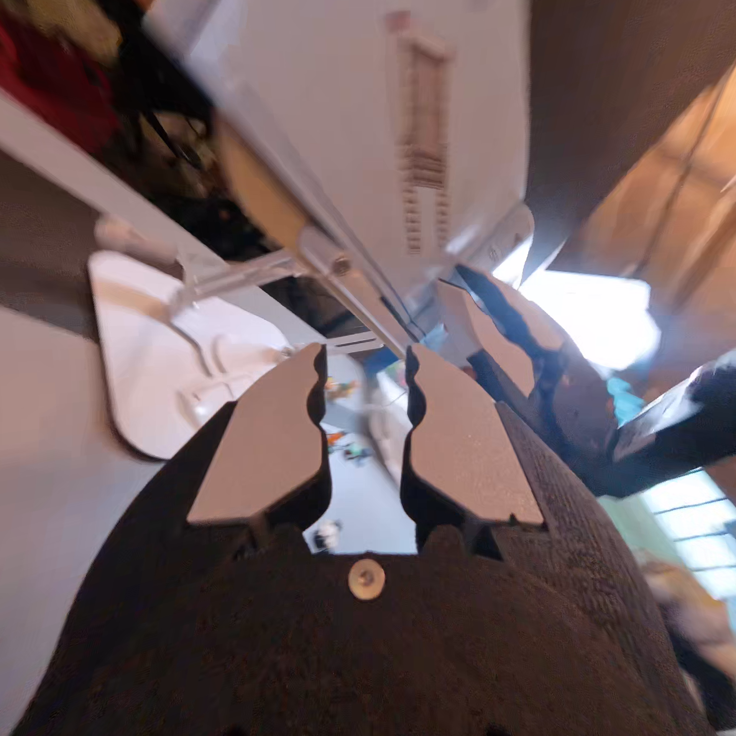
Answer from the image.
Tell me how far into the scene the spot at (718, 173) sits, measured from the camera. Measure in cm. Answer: 257.1 cm
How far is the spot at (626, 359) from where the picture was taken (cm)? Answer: 59.3 cm
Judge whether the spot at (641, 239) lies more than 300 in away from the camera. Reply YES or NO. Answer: NO
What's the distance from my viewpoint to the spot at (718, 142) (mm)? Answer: 2457 mm
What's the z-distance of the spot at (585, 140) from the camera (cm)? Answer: 21.1 cm
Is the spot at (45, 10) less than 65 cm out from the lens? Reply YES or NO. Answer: NO
